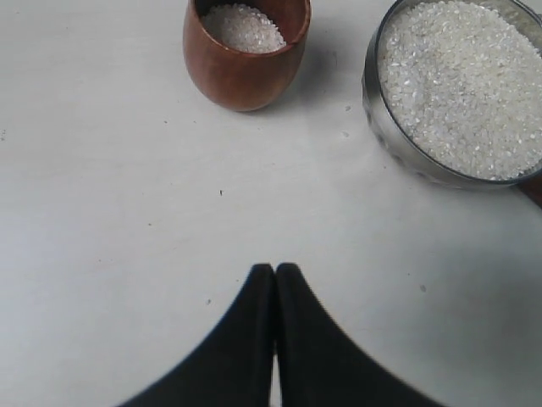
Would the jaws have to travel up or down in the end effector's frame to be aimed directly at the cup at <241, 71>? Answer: up
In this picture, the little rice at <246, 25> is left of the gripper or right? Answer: left
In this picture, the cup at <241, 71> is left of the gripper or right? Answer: left
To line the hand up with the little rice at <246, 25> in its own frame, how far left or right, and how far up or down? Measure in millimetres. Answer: left: 17 mm / up: 73 mm
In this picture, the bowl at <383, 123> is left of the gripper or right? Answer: right
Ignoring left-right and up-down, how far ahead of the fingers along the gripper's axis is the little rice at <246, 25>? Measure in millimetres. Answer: about 195 mm
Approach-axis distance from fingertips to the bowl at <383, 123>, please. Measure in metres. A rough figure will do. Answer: about 0.15 m
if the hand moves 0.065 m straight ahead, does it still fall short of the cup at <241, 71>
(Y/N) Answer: Y
